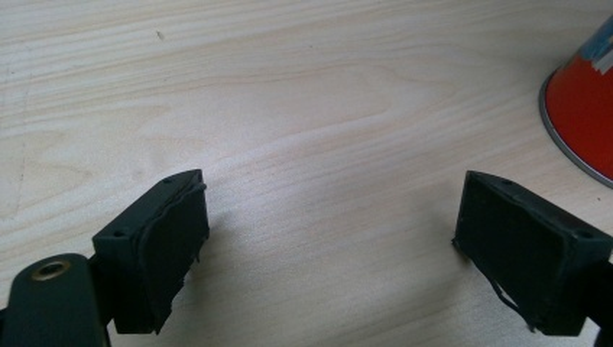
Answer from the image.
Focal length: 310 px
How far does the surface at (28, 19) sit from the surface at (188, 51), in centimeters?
8.4

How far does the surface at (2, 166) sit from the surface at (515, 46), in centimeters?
21.5

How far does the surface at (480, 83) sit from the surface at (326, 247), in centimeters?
9.7

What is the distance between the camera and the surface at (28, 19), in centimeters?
15.1

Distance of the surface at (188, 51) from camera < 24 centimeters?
Yes.

